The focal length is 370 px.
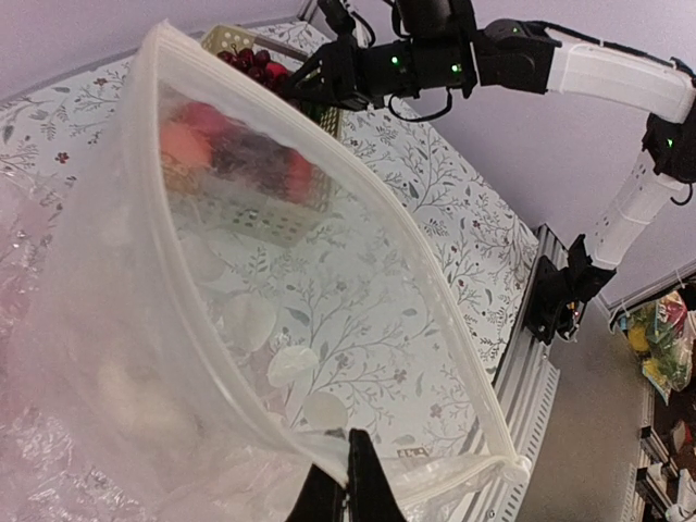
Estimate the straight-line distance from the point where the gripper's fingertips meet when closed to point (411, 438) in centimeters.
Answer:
30.2

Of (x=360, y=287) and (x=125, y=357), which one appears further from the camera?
(x=360, y=287)

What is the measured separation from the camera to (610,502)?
451mm

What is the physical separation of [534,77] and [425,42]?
11.1 cm

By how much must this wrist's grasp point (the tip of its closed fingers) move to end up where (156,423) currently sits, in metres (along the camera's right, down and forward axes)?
(-0.146, 0.078, 0.148)

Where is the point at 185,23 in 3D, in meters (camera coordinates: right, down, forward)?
(-0.274, -0.400, 0.511)

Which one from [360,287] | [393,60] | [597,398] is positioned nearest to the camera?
[393,60]

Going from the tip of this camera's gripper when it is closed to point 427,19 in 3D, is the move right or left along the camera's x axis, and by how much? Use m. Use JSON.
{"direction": "right", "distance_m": 0.076}

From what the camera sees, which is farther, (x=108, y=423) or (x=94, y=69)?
(x=94, y=69)

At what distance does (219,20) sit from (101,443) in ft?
2.241

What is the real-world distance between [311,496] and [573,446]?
619 millimetres

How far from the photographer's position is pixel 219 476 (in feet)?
0.796

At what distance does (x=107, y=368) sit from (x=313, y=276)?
0.216 meters

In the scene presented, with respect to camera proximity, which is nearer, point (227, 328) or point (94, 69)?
point (227, 328)

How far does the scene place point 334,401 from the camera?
1.083ft

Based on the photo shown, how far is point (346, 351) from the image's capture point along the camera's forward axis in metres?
0.359

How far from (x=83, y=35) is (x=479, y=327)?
0.702 meters

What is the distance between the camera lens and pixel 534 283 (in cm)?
61.3

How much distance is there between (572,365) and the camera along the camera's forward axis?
1.848 feet

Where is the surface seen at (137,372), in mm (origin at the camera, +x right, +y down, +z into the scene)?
(-161, 90, 248)

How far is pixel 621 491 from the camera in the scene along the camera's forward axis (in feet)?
1.570

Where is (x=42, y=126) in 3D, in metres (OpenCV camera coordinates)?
(-0.365, -0.157, 0.327)

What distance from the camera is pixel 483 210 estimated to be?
0.646 metres

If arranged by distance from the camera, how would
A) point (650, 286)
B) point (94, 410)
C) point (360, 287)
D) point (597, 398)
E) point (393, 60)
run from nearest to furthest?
point (94, 410) < point (393, 60) < point (360, 287) < point (597, 398) < point (650, 286)

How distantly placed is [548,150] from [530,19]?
26.7 centimetres

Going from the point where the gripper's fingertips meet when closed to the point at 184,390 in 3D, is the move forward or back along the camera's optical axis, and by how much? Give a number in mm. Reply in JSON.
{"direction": "forward", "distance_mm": 160}

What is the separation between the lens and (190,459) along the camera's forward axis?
0.792 feet
